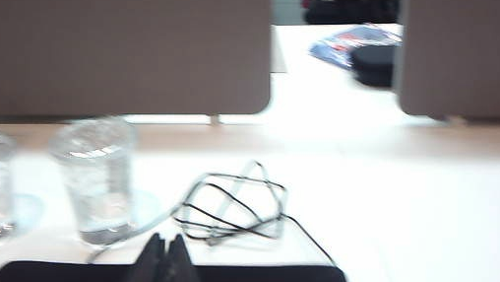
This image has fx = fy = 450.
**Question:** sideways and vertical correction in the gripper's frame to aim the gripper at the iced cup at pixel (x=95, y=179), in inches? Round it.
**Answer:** 5 inches to the left and 10 inches down

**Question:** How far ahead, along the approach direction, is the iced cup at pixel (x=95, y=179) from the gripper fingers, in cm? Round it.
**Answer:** approx. 28 centimetres

